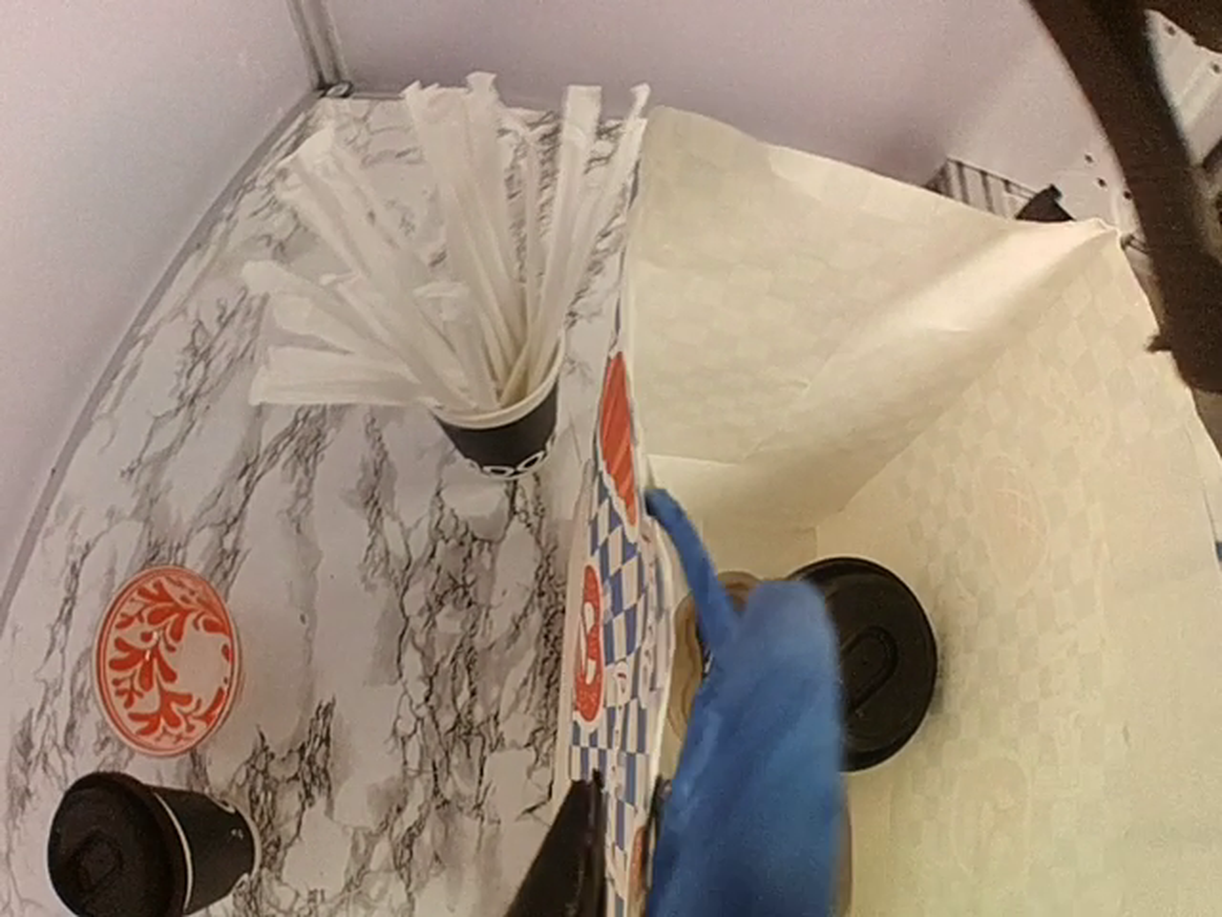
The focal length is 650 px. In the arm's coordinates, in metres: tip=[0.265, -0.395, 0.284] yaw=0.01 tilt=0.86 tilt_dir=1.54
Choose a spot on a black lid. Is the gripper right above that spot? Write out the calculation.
Black lid: pixel (888, 650)
Where the gripper would land: (614, 766)
Gap right in the picture ~ 0.108 m
Gap up in the picture ~ 0.042 m
Picture right, in the arm's axes = (cos(yaw), sin(yaw)) = (cos(0.01), sin(0.01)) = (1.000, 0.010)
Picture up, in the arm's axes = (-sin(yaw), cos(yaw)) = (-0.010, 1.000)
Move = gap right * picture right + gap up * picture up = 0.108 * (1.000, 0.010) + 0.042 * (-0.010, 1.000) = (0.108, 0.043) m
New position = tip + move = (0.265, -0.395) + (0.108, 0.043) = (0.373, -0.352) m
Distance to move = sqrt(0.108**2 + 0.043**2) = 0.116 m
Lined up (within 0.02 m)? 0.116 >= 0.02, so no
